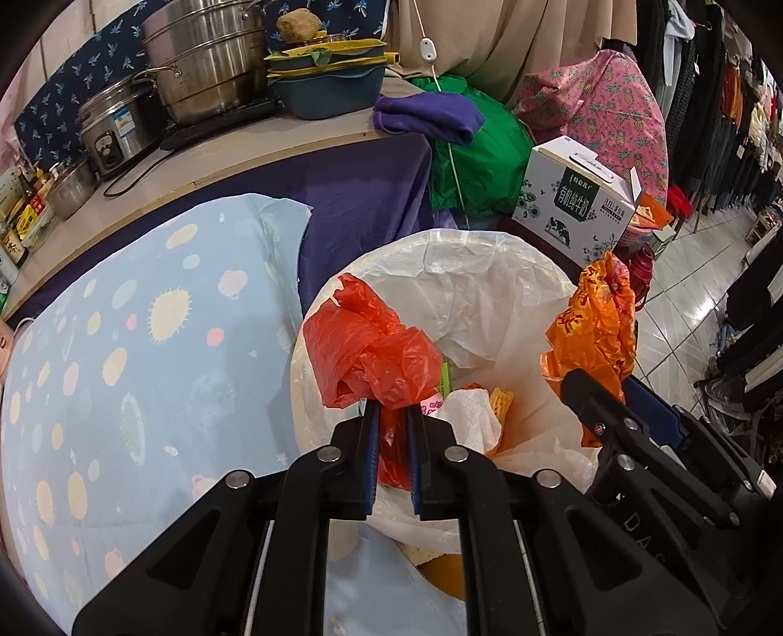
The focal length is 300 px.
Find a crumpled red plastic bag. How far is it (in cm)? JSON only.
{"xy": [367, 356], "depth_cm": 10.2}
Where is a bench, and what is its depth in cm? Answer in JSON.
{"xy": [244, 146], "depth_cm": 41.3}
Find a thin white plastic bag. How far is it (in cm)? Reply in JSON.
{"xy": [480, 293], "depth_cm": 29.9}
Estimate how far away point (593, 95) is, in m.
0.592
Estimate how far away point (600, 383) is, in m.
0.116
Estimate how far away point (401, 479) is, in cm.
10.7
